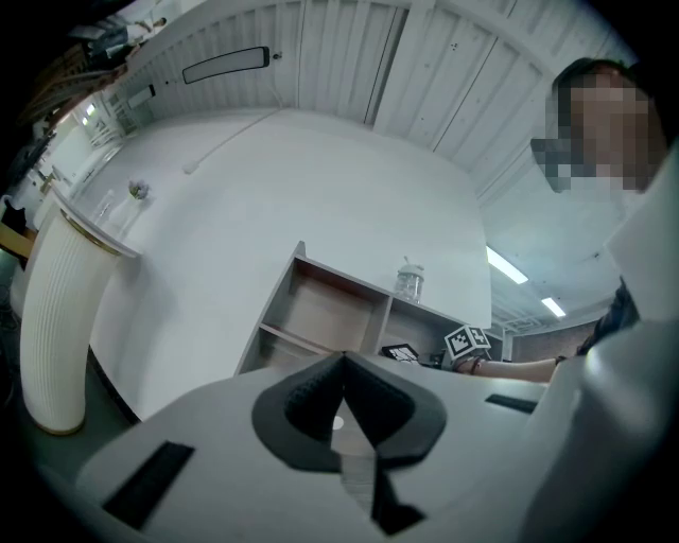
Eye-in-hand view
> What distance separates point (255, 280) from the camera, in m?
~0.533 metres.
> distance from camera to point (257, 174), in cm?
~72.7 centimetres.
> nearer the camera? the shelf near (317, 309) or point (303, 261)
Point (303, 261).
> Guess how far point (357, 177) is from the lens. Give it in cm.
~81.3 centimetres.
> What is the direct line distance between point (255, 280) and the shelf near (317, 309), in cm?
~24.8 centimetres.
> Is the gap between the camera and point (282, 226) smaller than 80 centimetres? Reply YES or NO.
YES.
